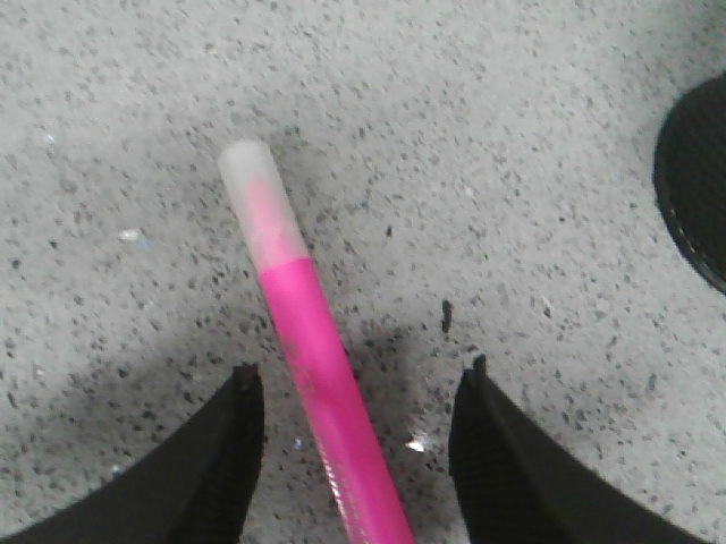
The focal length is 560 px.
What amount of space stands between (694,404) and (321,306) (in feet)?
0.387

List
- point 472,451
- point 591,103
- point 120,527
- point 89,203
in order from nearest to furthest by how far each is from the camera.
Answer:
point 120,527 → point 472,451 → point 89,203 → point 591,103

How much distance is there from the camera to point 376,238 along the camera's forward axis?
16.8cm

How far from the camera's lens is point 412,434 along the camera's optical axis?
15.9 cm

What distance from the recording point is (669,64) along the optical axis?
19.4 centimetres

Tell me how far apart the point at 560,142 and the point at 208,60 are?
0.114 m

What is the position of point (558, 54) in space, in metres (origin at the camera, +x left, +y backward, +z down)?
(-0.065, -0.189, -0.065)

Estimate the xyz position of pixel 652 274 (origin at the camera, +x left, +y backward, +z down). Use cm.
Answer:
(-9.1, -17.8, 0.8)

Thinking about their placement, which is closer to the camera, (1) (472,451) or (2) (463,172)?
(1) (472,451)

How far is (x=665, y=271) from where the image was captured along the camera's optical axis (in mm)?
179

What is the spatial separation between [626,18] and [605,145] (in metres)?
0.048

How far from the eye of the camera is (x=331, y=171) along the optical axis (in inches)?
6.71

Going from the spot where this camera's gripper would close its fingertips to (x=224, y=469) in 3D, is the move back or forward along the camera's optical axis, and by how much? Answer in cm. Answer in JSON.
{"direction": "back", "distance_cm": 3.5}

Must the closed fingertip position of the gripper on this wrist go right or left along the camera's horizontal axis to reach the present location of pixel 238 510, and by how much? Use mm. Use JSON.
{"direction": "left", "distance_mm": 20}

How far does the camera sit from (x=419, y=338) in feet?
0.539

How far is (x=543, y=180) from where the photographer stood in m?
0.179

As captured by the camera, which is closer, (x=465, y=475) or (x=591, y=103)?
(x=465, y=475)

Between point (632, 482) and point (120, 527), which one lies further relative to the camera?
point (632, 482)

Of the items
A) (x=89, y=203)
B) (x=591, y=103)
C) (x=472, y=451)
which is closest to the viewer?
(x=472, y=451)

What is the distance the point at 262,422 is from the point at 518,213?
106mm

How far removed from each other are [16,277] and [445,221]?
122 millimetres

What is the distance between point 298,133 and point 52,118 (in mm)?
70

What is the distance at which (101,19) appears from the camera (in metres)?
0.169

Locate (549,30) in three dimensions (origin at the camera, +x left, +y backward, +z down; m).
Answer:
(-0.063, -0.190, -0.074)

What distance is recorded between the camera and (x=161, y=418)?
0.151m

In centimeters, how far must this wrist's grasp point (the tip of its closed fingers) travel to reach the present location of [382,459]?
3.9

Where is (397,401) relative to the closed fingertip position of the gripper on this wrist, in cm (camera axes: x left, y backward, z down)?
(-1.0, -4.4, 1.1)
